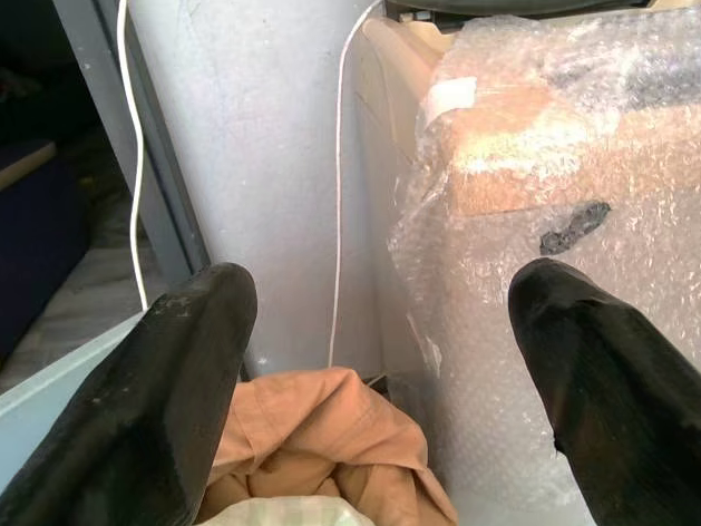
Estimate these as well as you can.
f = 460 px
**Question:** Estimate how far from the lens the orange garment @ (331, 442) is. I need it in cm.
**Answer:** Estimated at 35.4 cm.

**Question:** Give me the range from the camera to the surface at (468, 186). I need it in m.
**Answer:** It's about 0.300 m away.

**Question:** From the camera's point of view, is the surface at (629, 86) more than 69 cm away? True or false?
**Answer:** false

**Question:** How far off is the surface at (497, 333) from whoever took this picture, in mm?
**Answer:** About 341 mm.

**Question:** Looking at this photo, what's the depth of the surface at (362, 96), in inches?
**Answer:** Close to 28.4 in.

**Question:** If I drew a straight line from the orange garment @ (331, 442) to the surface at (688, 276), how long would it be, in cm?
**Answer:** roughly 29.6 cm

